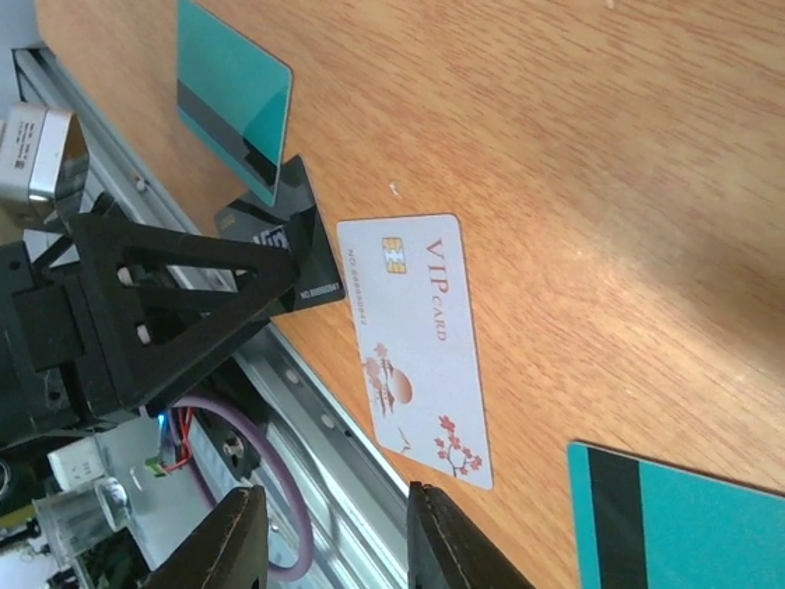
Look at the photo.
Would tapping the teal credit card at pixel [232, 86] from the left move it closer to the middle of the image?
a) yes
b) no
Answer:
a) yes
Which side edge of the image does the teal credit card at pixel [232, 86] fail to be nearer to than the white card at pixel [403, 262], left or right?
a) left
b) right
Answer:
b) right
